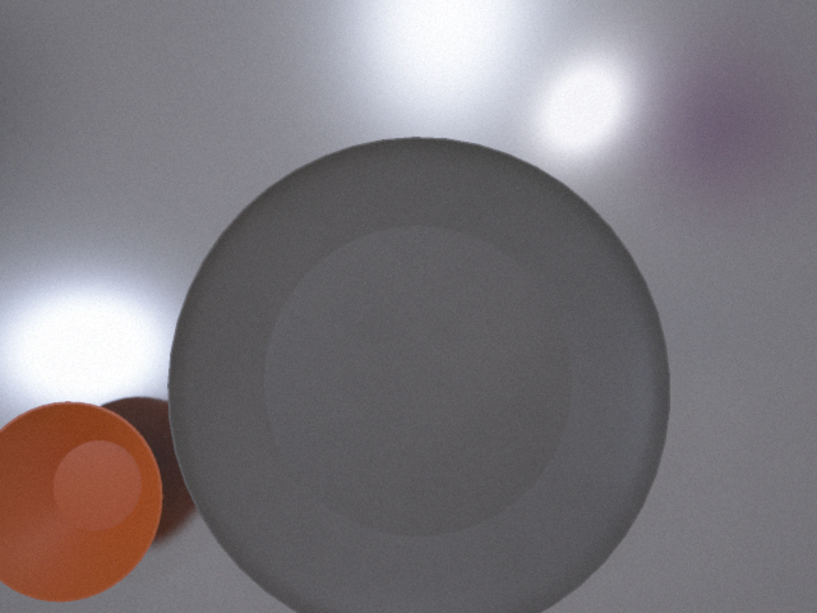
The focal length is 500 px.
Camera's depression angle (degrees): 86
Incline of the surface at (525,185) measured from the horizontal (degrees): 36
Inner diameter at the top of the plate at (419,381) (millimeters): 258
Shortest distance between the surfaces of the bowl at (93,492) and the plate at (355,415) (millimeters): 10
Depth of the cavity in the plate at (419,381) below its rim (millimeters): 25
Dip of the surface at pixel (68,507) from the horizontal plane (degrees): 0
